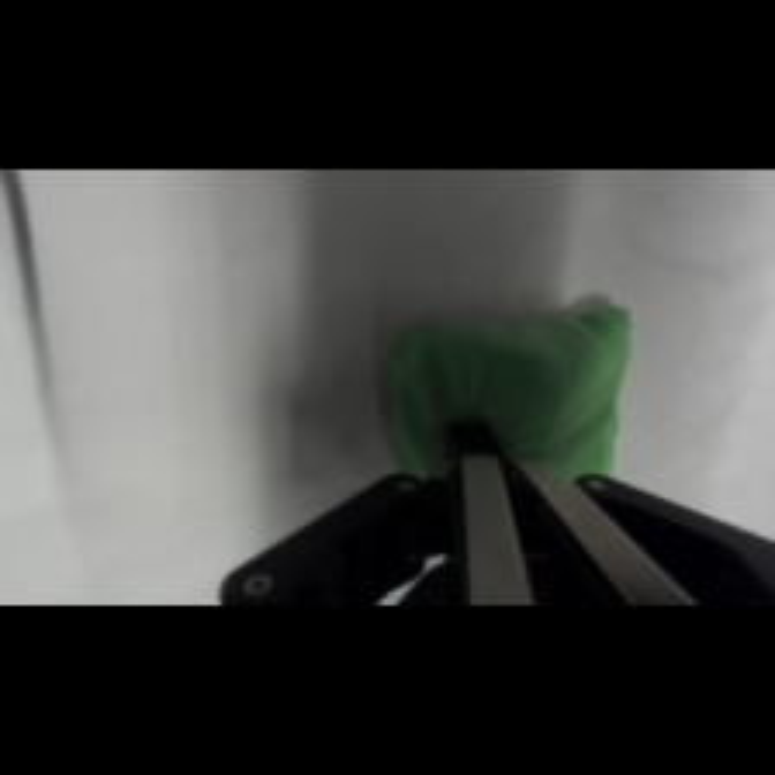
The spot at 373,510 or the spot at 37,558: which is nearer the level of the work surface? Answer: the spot at 37,558
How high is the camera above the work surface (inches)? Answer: around 6.8 inches
